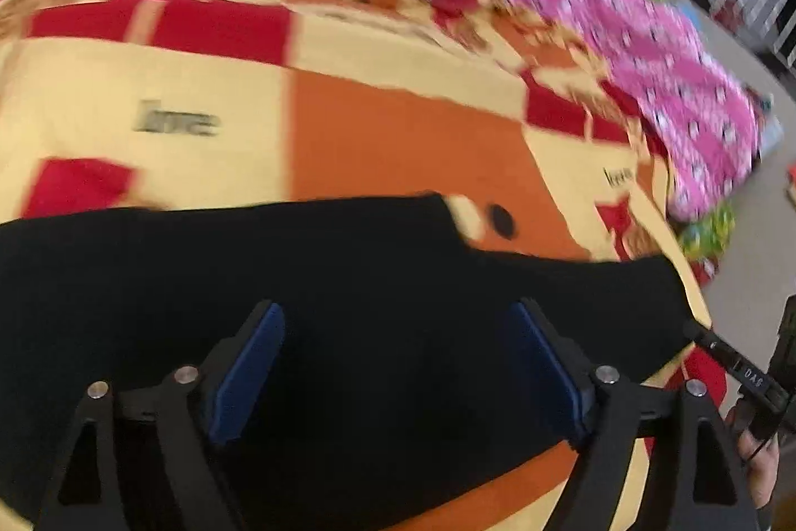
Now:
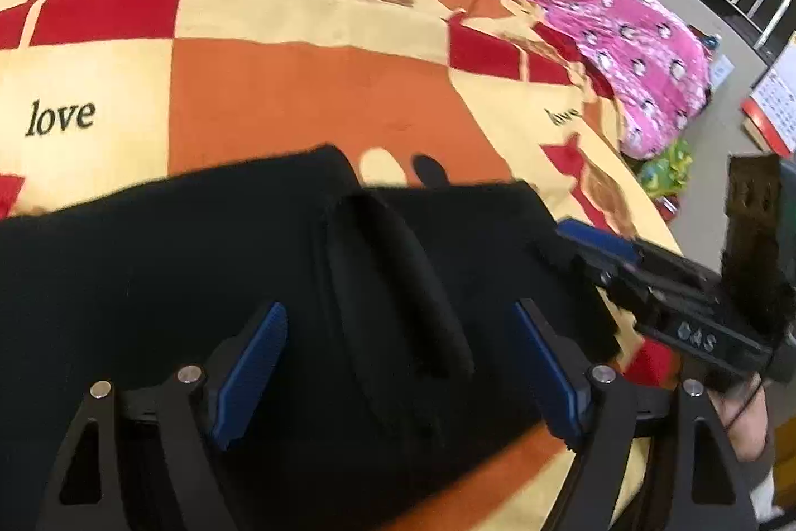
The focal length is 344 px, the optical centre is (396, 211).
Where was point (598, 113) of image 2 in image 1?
[650, 175]
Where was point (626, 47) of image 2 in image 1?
[682, 108]
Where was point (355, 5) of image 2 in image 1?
[448, 57]
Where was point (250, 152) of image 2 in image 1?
[358, 186]
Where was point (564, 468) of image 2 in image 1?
hidden
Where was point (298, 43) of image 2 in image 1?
[401, 90]
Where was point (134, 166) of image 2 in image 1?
[253, 182]
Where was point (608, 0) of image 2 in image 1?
[670, 59]
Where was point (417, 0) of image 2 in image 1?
[494, 46]
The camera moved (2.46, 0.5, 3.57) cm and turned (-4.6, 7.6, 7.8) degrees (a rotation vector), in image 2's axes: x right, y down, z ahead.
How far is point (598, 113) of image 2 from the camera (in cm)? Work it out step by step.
Same point in image 1: (650, 175)
Lens distortion: too large to triangulate
Depth by eye ≈ 58.9 cm
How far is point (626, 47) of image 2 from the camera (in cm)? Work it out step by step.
Same point in image 1: (682, 108)
Lens distortion: too large to triangulate
Depth by eye ≈ 68.7 cm
